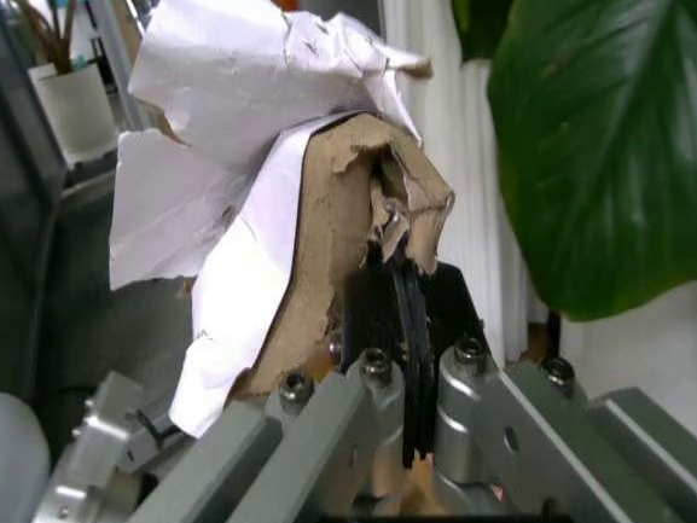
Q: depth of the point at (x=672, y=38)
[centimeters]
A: I'd estimate 22.4cm.
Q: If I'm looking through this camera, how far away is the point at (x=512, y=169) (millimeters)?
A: Depth: 303mm.
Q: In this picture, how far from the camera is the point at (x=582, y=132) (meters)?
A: That's 0.264m.
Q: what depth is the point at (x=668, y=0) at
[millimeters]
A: 226mm, roughly.
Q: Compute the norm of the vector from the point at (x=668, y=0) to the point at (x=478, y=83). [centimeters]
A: About 38.1cm.
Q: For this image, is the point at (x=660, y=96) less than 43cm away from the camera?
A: yep
